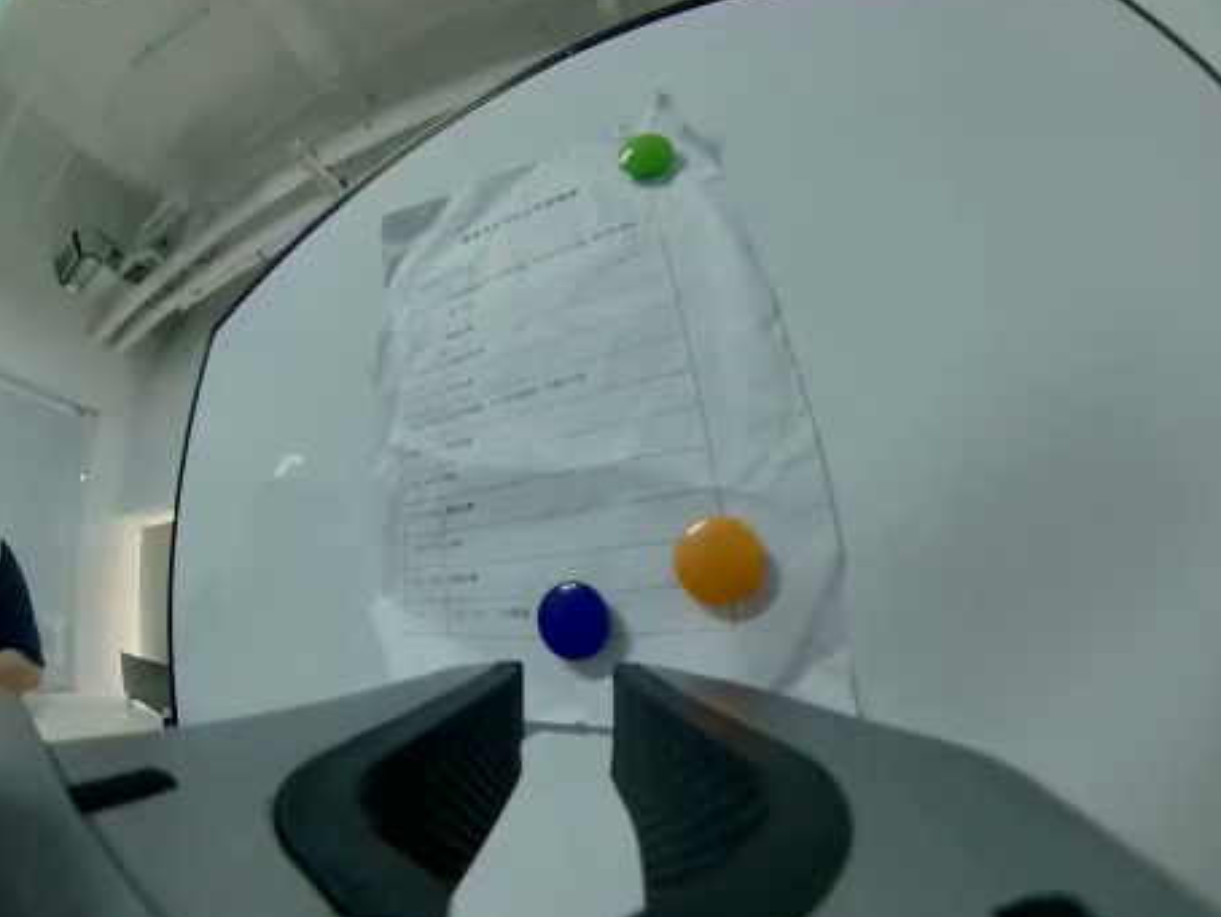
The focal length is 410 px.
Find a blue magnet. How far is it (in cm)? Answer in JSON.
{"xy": [574, 619], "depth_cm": 14.4}
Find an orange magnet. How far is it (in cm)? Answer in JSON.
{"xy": [719, 557], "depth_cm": 12.7}
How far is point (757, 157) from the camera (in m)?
0.155
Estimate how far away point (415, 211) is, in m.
0.230
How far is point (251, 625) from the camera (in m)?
0.271
